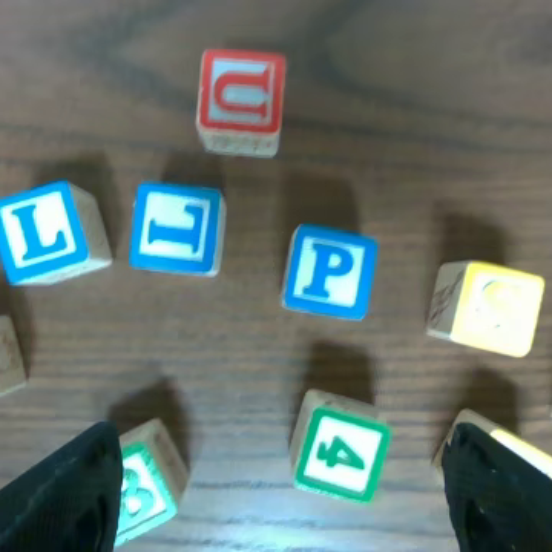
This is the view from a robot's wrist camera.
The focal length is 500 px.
Prompt: In the real world, how wide is the blue block @ 331,253 in centimeters? Tell me briefly.
Response: Maybe 3.1 centimeters.

Prompt: Can you estimate how far the blue block @ 331,253 is from the yellow-faced block @ 485,305 in centimeters? Tell me briefly.
Response: Best guess: 5.9 centimeters.

